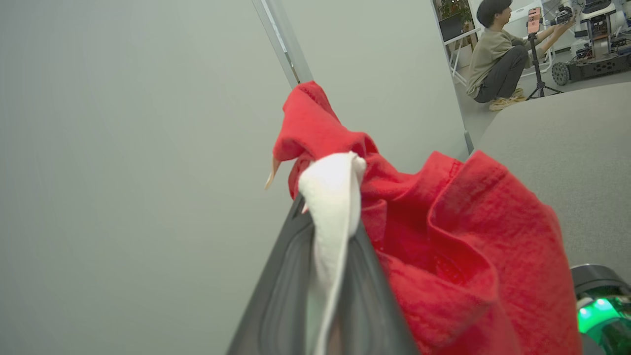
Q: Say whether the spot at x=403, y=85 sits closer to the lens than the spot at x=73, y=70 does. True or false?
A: false
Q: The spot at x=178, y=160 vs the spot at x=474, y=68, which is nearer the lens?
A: spot at x=178, y=160
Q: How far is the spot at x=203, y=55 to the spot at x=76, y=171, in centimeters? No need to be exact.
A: 33
